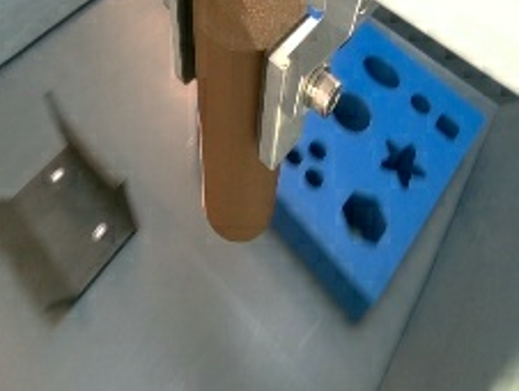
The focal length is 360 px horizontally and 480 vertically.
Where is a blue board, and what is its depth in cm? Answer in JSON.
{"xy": [361, 182], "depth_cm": 35.6}
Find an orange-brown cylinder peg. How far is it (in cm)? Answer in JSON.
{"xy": [242, 8], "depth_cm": 12.0}
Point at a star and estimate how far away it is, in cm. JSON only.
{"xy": [400, 162], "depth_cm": 37.4}
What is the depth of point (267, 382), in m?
0.324
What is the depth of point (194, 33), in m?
0.124
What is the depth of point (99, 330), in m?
0.339
